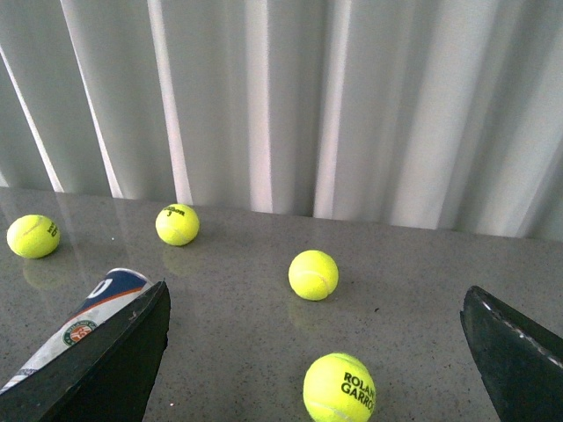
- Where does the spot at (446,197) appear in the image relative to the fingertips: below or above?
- above
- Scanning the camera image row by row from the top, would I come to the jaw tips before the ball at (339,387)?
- yes
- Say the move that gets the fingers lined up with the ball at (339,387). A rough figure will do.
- right: 4 centimetres / down: 21 centimetres
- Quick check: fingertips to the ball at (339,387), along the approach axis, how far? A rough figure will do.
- 11 centimetres
